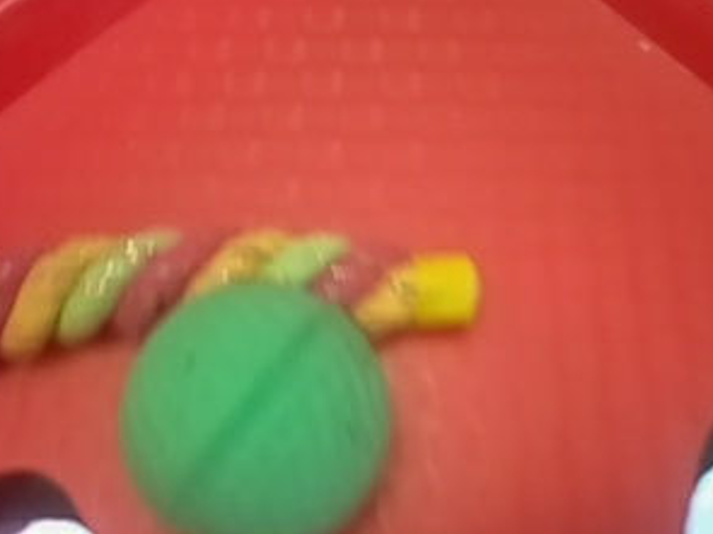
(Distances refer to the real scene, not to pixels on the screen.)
Question: distance from the point at (85,259) to the point at (668,298)? Tell me briefly.
Answer: 11.0 cm

Question: At which pixel can you see the green ball, and how far away, in cm?
Answer: (257,421), 11.1 cm

